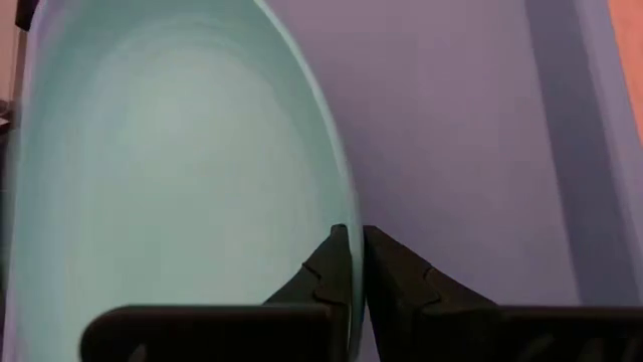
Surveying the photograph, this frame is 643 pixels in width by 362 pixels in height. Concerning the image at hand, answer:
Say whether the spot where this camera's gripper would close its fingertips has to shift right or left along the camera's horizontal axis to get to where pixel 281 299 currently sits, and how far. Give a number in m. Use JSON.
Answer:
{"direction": "left", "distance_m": 0.018}

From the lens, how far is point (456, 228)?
0.15m

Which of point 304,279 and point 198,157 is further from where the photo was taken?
point 198,157

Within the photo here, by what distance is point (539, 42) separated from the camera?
0.14 meters

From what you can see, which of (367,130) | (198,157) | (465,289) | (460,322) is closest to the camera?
(460,322)

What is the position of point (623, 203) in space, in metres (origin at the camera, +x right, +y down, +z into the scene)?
(0.120, 0.008, 0.128)

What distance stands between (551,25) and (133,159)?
0.20 m

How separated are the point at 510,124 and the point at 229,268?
0.14 meters

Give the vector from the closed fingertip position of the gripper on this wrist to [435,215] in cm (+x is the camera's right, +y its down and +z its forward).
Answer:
(4.2, -0.3, 4.2)

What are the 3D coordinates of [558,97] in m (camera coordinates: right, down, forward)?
(0.103, -0.037, 0.140)

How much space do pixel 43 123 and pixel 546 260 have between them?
0.768 ft

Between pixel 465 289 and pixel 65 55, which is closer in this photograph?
pixel 465 289

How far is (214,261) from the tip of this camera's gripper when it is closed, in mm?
57

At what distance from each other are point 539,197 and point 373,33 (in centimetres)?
11.4

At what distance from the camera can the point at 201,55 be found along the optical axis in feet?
0.42

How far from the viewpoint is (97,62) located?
14.3 cm

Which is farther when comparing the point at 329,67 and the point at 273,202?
the point at 329,67

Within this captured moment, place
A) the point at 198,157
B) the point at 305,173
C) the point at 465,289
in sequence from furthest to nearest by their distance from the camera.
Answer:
the point at 198,157
the point at 305,173
the point at 465,289

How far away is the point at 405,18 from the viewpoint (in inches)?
6.61

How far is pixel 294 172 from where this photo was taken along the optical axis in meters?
0.11

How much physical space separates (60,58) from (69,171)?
0.05 meters

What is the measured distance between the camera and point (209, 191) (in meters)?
0.12

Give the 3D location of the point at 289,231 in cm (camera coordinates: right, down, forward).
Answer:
(-1.1, 1.7, 11.0)

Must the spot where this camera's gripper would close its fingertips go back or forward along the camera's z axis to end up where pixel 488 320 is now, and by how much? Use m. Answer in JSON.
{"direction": "back", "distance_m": 0.072}

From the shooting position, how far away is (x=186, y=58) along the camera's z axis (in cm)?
13.1

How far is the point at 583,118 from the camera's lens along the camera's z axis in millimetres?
136

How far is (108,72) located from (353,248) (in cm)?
13.7
